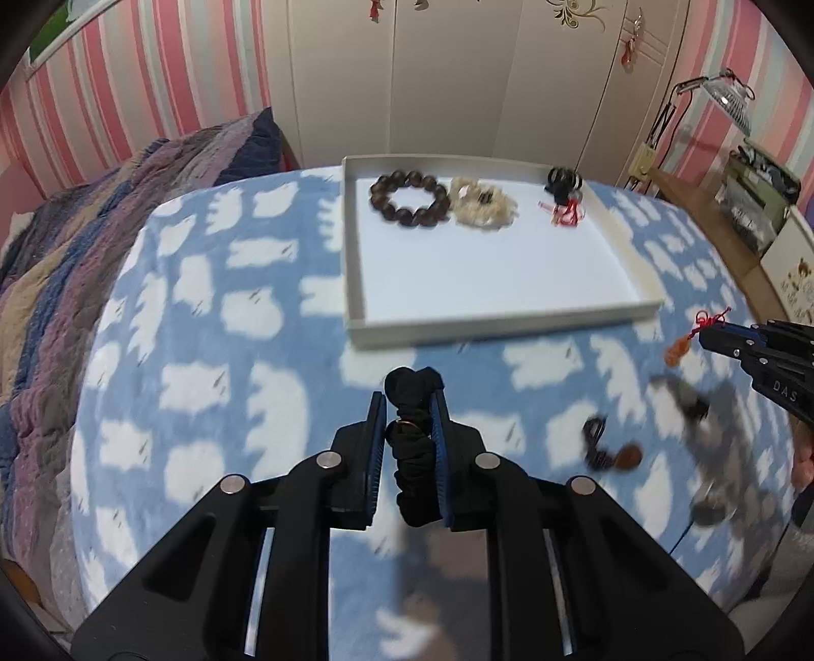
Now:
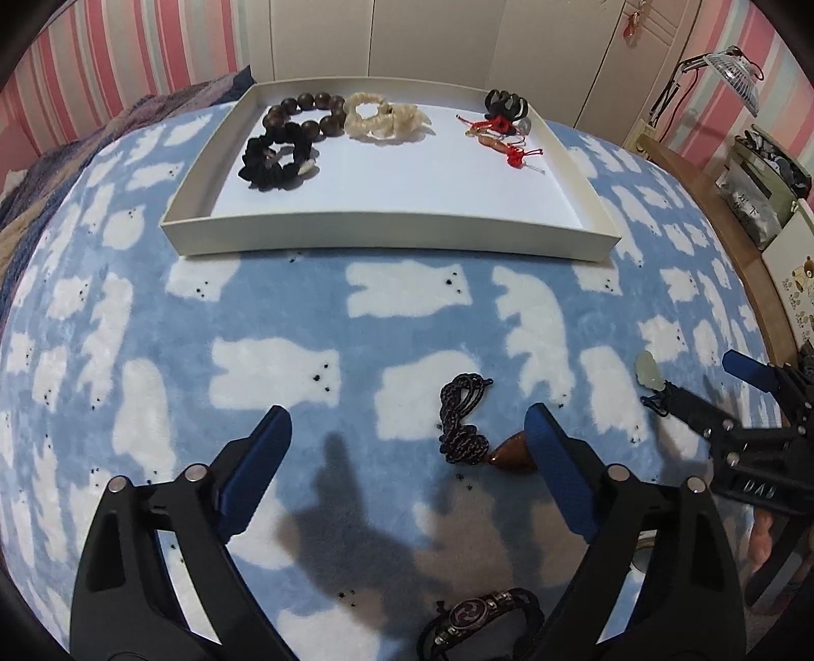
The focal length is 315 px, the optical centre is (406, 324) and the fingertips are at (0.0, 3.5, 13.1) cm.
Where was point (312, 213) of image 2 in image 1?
[483, 318]
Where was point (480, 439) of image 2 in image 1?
[607, 455]
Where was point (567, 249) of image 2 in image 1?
[630, 315]
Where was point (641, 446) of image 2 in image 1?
[685, 444]
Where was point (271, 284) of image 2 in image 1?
[452, 371]
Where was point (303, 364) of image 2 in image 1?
[499, 428]
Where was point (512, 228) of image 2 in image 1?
[601, 312]
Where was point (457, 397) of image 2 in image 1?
[590, 432]
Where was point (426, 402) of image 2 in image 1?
[574, 438]
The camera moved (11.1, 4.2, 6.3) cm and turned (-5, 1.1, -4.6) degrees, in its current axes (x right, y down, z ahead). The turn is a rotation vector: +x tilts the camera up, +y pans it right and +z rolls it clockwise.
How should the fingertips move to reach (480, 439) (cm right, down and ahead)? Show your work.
In image 1: (607, 455)
Lens distortion: too large to triangulate
Estimated depth ≈ 14.2 cm
Right of the camera ≈ 3.6 cm
Down from the camera ≈ 5.6 cm
Offset = (right, down, depth) - fingertips = (3.6, 5.6, 14.2) - (0.0, 3.5, 13.1) = (3.6, 2.1, 1.1) cm
Between the fingers? no
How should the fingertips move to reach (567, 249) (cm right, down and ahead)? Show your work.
In image 1: (630, 315)
Lens distortion: too large to triangulate
Estimated depth ≈ 20.9 cm
Right of the camera ≈ 12.0 cm
Down from the camera ≈ -5.6 cm
Offset = (right, down, depth) - fingertips = (12.0, -5.6, 20.9) - (0.0, 3.5, 13.1) = (12.0, -9.1, 7.8) cm
Between the fingers? no
